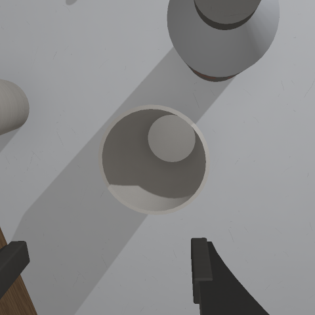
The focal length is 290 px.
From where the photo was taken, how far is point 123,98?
12.61 inches

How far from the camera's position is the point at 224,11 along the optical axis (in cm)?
12.0

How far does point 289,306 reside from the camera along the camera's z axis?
34.1cm

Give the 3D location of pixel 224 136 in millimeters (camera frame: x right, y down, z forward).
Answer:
(73, -22, 310)

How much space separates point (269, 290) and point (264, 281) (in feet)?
0.046

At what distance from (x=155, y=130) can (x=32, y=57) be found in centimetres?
15.4

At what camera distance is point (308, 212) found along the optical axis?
12.29 inches

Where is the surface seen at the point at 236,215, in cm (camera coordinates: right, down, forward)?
(9.1, 6.6, 32.7)

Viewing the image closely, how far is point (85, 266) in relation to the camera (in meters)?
0.376

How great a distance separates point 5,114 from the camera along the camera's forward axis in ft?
0.969

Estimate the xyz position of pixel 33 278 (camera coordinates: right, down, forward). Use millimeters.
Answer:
(-159, 157, 393)

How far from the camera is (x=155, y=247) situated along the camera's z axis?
0.354 meters

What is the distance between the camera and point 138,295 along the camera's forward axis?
0.373m

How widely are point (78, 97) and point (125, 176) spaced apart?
5.09 inches

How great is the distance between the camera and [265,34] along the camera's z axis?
0.518 feet

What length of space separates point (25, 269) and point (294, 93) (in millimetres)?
389
